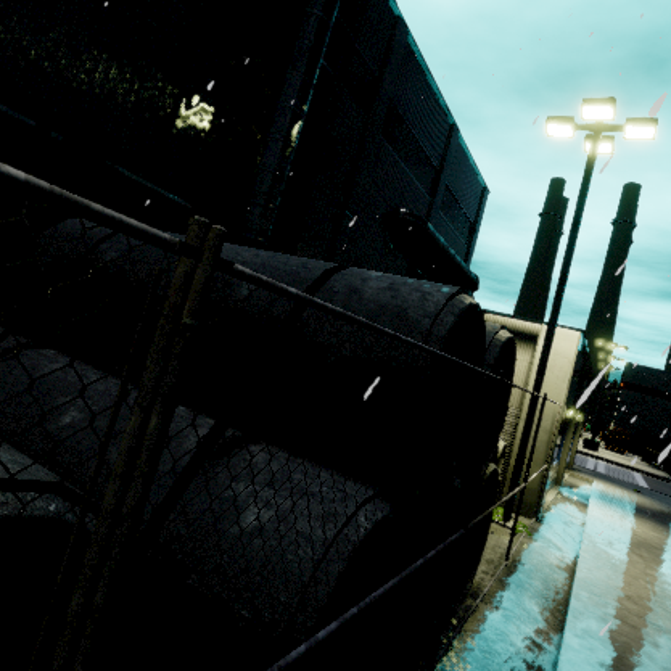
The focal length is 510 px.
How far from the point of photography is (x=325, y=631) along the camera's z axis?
284cm

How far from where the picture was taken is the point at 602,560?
11.4 metres

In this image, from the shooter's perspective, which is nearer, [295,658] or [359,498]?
[295,658]

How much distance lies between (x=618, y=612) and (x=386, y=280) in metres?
7.28

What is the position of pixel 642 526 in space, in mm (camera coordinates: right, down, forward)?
(9451, 5749, 16930)

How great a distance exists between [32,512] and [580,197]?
43.8ft

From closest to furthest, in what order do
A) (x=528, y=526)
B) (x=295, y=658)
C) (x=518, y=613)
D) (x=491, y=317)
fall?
(x=295, y=658), (x=518, y=613), (x=528, y=526), (x=491, y=317)

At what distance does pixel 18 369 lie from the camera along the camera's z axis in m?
5.18

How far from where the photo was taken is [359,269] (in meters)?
5.04

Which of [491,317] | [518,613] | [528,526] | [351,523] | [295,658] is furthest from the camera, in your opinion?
[491,317]

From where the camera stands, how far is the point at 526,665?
661 cm

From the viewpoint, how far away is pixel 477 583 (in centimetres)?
842

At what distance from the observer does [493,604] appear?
781 centimetres

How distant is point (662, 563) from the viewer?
41.8ft

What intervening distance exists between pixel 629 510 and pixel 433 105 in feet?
59.0

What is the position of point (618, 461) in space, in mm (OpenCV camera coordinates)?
(23846, 10194, 45715)

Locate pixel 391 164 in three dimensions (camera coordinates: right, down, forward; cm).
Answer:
(228, -705, 2043)

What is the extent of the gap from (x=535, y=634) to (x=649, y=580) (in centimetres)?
506

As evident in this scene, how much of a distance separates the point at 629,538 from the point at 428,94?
18002 mm

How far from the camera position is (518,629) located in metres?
7.34

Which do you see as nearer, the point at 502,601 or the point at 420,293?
the point at 420,293

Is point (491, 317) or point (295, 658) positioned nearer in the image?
point (295, 658)

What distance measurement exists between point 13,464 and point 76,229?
195 inches
